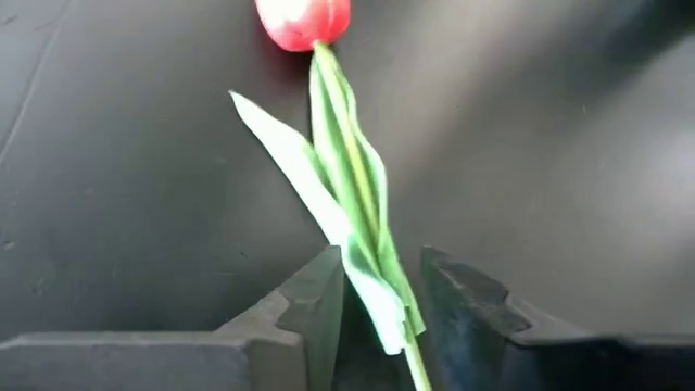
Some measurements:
> what's the side-to-side gap from the fingers to the red tulip at (x=302, y=22)
Looks like 0.025 m to the left.
> Along the viewing direction, how far away is the red tulip at (x=302, y=22)?
Estimated at 0.106 m.
